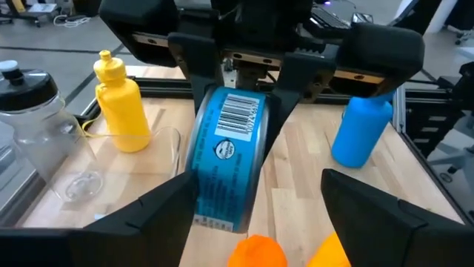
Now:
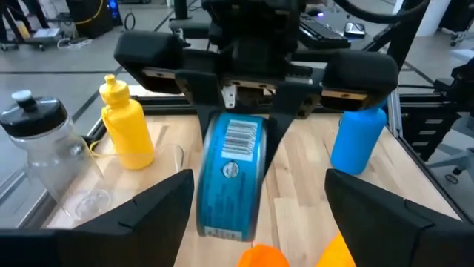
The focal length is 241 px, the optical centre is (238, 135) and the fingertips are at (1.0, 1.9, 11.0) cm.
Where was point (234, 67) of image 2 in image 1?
[236, 34]
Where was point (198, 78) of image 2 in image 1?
[193, 44]
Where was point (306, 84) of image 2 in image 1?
[318, 57]
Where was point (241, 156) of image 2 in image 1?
[238, 134]
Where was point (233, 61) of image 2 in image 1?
[236, 27]
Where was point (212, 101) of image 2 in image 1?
[208, 74]
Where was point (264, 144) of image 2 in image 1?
[265, 123]
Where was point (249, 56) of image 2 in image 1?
[255, 22]
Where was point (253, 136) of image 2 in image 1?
[254, 113]
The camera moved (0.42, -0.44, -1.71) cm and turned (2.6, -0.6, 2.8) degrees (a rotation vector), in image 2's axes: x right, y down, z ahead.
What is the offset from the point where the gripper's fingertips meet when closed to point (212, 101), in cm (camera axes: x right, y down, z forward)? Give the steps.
Same point in image 1: (208, 74)
Lens distortion: small, but the shift is too small to rely on once the turn is undone
Estimated depth ≈ 16.3 cm
Right of the camera = (x − centre x) × depth / focal length = (212 − 238) × 16.3 / 241 = -1.8 cm
Down from the camera = (y − centre y) × depth / focal length = (101 − 135) × 16.3 / 241 = -2.3 cm
Offset = (right, down, depth) − fingertips = (-1.8, -2.3, 16.3) − (1.0, 1.9, 11.0) = (-2.8, -4.2, 5.3) cm
Between the fingers? no
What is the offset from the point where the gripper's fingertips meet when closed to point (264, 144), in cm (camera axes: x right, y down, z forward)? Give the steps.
Same point in image 1: (265, 123)
Lens distortion: too large to triangulate
Estimated depth ≈ 13.5 cm
Right of the camera = (x − centre x) × depth / focal length = (264 − 238) × 13.5 / 241 = 1.5 cm
Down from the camera = (y − centre y) × depth / focal length = (144 − 135) × 13.5 / 241 = 0.5 cm
Offset = (right, down, depth) − fingertips = (1.5, 0.5, 13.5) − (1.0, 1.9, 11.0) = (0.5, -1.4, 2.5) cm
Between the fingers? no
